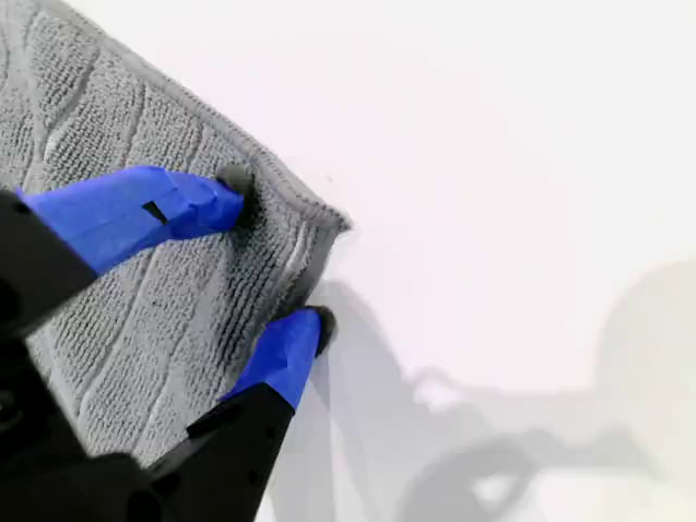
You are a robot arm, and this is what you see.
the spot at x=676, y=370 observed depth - 11.4cm
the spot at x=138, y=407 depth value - 18.2cm
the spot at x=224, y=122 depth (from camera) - 15.4cm
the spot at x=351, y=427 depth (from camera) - 14.3cm
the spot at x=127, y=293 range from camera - 17.9cm
